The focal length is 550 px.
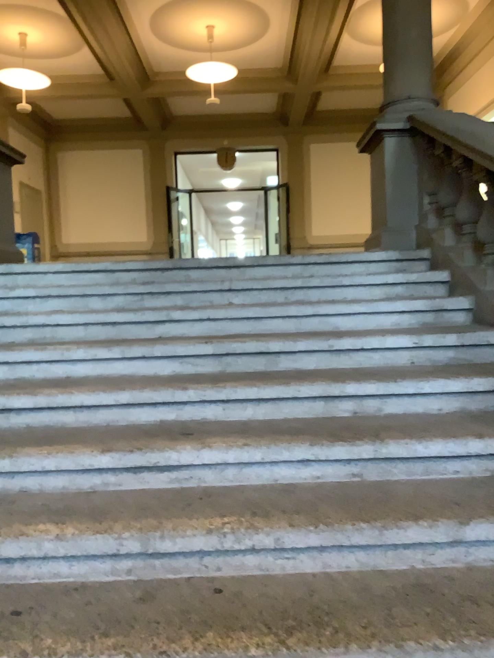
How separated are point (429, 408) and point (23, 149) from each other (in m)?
3.91

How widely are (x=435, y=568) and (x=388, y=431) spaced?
0.50m

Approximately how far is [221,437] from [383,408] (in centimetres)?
67

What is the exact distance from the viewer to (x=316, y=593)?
149cm

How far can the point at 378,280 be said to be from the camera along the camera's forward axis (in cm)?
317

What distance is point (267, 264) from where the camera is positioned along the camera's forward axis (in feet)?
11.3

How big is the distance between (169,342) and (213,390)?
458 millimetres

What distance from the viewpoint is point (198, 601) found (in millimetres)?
1481

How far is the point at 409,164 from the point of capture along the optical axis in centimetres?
386

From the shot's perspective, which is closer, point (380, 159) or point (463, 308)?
point (463, 308)

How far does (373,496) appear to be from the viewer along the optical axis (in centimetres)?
177

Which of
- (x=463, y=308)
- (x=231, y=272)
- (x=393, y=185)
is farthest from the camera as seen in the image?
(x=393, y=185)

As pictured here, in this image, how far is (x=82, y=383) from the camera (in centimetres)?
239

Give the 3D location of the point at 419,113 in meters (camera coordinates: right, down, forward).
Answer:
(1.06, -1.27, 3.36)

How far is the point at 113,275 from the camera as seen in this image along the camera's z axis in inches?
141

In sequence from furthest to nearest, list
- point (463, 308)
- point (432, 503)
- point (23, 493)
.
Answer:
point (463, 308)
point (23, 493)
point (432, 503)

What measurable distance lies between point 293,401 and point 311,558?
29.2 inches

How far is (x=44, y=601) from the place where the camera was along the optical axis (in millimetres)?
1515

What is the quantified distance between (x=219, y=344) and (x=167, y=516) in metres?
1.08

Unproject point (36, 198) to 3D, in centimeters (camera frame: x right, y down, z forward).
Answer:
(-186, -110, 488)

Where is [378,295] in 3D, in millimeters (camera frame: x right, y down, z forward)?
(741, -147, 3090)

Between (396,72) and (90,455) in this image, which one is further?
(396,72)

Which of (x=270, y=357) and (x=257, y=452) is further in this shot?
(x=270, y=357)
